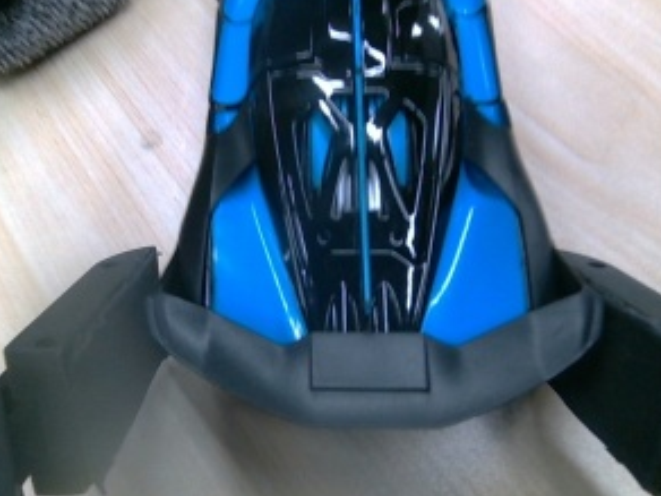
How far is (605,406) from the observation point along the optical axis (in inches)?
2.92

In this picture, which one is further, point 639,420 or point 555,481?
point 555,481

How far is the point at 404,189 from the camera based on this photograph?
80 millimetres

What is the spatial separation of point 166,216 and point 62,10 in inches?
2.73

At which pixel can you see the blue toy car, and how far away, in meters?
(354, 166), 0.080 meters

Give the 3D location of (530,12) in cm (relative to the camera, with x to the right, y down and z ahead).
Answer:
(5.8, -6.8, 14.5)

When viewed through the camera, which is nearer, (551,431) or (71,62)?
(551,431)

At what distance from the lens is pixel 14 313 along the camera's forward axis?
0.367 feet

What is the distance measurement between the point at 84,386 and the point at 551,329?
64 mm

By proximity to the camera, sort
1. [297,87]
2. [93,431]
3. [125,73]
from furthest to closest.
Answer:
[125,73], [297,87], [93,431]

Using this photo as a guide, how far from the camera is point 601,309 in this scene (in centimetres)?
7.3

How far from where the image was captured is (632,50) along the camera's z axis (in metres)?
0.138

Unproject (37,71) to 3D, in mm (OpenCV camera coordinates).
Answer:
(-88, -53, 141)

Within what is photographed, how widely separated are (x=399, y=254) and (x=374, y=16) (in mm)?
44

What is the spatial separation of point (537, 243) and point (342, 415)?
0.041 m

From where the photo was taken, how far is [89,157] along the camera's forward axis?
12.8 cm

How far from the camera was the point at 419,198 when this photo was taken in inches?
3.14

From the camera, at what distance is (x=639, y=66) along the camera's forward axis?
135mm
